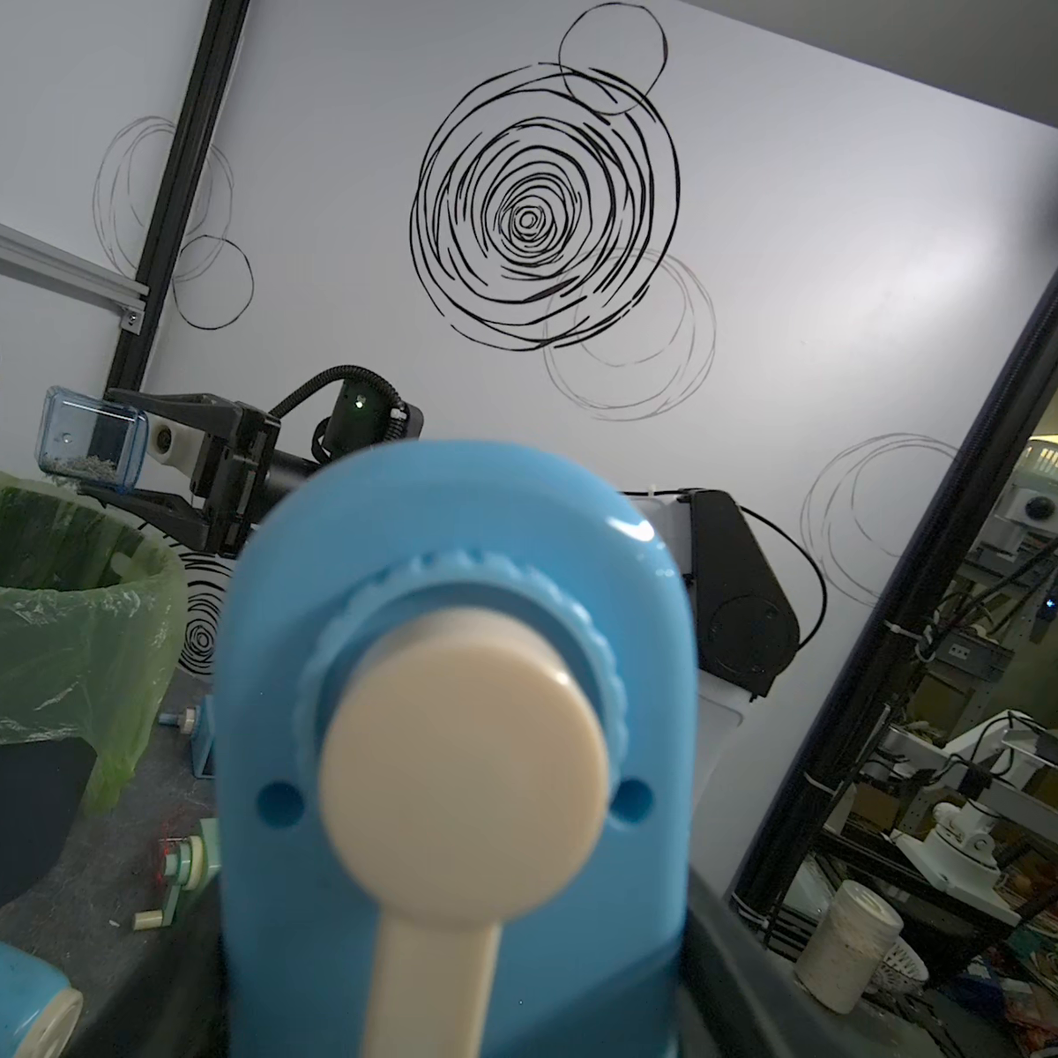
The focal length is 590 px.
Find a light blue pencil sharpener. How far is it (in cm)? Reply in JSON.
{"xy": [458, 659], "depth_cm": 5.6}
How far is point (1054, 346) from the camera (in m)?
0.627
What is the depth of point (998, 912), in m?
1.067
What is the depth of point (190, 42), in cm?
72.8
